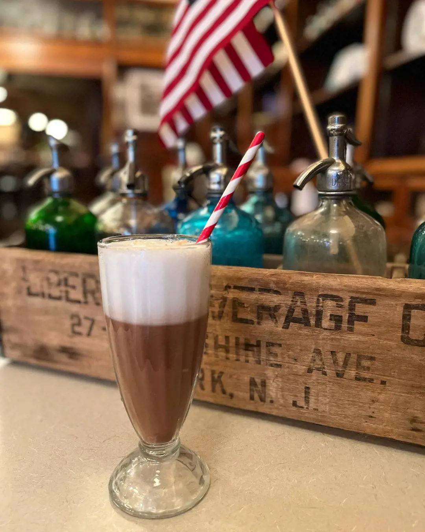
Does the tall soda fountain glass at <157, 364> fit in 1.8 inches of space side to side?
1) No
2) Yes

1

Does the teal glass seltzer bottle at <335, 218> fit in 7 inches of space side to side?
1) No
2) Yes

2

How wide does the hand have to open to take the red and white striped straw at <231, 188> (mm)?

7 millimeters

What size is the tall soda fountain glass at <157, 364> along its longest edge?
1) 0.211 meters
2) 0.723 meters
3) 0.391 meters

1

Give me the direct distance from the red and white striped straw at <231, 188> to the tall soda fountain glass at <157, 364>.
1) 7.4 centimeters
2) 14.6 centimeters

2

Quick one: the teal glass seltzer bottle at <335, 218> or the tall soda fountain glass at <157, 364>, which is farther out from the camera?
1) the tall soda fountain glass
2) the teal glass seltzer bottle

2

